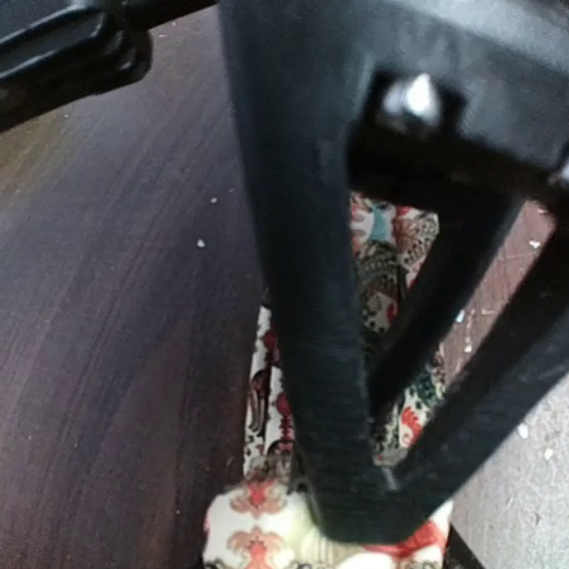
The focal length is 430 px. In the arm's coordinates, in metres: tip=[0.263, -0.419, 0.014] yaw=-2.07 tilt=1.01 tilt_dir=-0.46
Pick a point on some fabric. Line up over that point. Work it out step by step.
Fabric: at (266, 549)
Going straight down, the gripper lands at: (336, 526)
Gap right in the picture ≈ -0.010 m
Gap up in the picture ≈ -0.007 m
Picture right, in the arm's axes = (cos(yaw), sin(yaw)) = (cos(-2.07), sin(-2.07)) = (-0.479, -0.878)
Picture up, in the arm's axes = (-sin(yaw), cos(yaw)) = (0.878, -0.479)
Move = gap right · picture right + gap up · picture up = -0.010 · (-0.479, -0.878) + (-0.007) · (0.878, -0.479) = (-0.001, 0.012) m
Goal = tip + move = (0.263, -0.419) + (-0.001, 0.012) = (0.262, -0.407) m
Length of the move = √((-0.001)² + 0.012²) = 0.012 m
Lined up before the move (within 0.02 m)? 0.012 < 0.02, so yes
